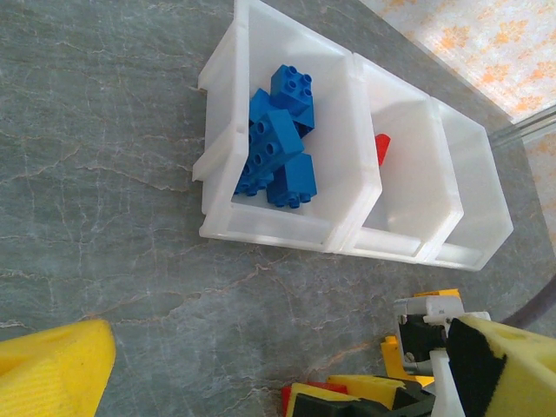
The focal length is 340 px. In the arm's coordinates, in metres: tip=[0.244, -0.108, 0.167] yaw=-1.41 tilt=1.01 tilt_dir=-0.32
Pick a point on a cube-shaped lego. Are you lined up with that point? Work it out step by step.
Cube-shaped lego: at (290, 86)
Going straight down, the gripper lands at: (133, 345)
Offset right in the image ≈ 0.082 m
Offset up in the image ≈ 0.201 m
Image right, in the arm's axes = (cos(yaw), sin(yaw)) = (cos(-1.41), sin(-1.41)) = (0.160, -0.987)
Image up, in the arm's axes = (-sin(yaw), cos(yaw)) = (0.987, 0.160)
Move = offset right × image right + offset up × image up = 0.082 × (0.160, -0.987) + 0.201 × (0.987, 0.160) = (0.212, -0.049) m
Goal = tip + move = (0.244, -0.108) + (0.212, -0.049) = (0.456, -0.157) m
Length of the move = √(0.212² + (-0.049)²) = 0.218 m
Lined up (within 0.02 m)? 0.218 ≥ 0.02, so no
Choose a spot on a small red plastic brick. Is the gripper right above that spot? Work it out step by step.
Small red plastic brick: at (383, 139)
Going straight down, the gripper lands at: (133, 345)
Offset right in the image ≈ 0.226 m
Offset up in the image ≈ 0.214 m
Image right, in the arm's axes = (cos(yaw), sin(yaw)) = (cos(-1.41), sin(-1.41)) = (0.160, -0.987)
Image up, in the arm's axes = (-sin(yaw), cos(yaw)) = (0.987, 0.160)
Move = offset right × image right + offset up × image up = 0.226 × (0.160, -0.987) + 0.214 × (0.987, 0.160) = (0.247, -0.189) m
Goal = tip + move = (0.244, -0.108) + (0.247, -0.189) = (0.491, -0.297) m
Length of the move = √(0.247² + (-0.189)²) = 0.311 m
Lined up (within 0.02 m)? 0.311 ≥ 0.02, so no
